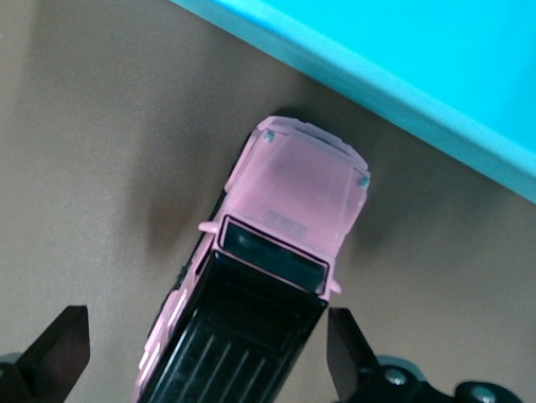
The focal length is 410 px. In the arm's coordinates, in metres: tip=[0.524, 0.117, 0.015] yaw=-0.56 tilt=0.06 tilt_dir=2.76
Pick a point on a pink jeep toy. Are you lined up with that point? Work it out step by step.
Pink jeep toy: pixel (242, 311)
Going straight down, the gripper lands at: (211, 316)
Error right in the image: about 0.014 m
Error up in the image: about 0.017 m
Image right, in the arm's axes = (cos(yaw), sin(yaw)) = (cos(-0.56), sin(-0.56)) = (0.847, -0.531)
Image up, in the arm's axes = (-sin(yaw), cos(yaw)) = (0.531, 0.847)
Move = error right * image right + error up * image up = 0.014 * (0.847, -0.531) + 0.017 * (0.531, 0.847) = (0.021, 0.007) m
New position = tip + move = (0.524, 0.117) + (0.021, 0.007) = (0.545, 0.124) m
Distance to move = sqrt(0.021^2 + 0.007^2) = 0.022 m
Lined up (within 0.02 m)? 0.022 >= 0.02, so no
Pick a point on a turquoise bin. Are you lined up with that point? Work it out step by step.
Turquoise bin: pixel (434, 17)
Going straight down, the gripper lands at: (211, 316)
Error right in the image: about 0.091 m
Error up in the image: about 0.117 m
Image right, in the arm's axes = (cos(yaw), sin(yaw)) = (cos(-0.56), sin(-0.56)) = (0.847, -0.531)
Image up, in the arm's axes = (-sin(yaw), cos(yaw)) = (0.531, 0.847)
Move = error right * image right + error up * image up = 0.091 * (0.847, -0.531) + 0.117 * (0.531, 0.847) = (0.139, 0.051) m
New position = tip + move = (0.524, 0.117) + (0.139, 0.051) = (0.663, 0.168) m
Distance to move = sqrt(0.139^2 + 0.051^2) = 0.148 m
Lined up (within 0.02 m)? 0.148 >= 0.02, so no
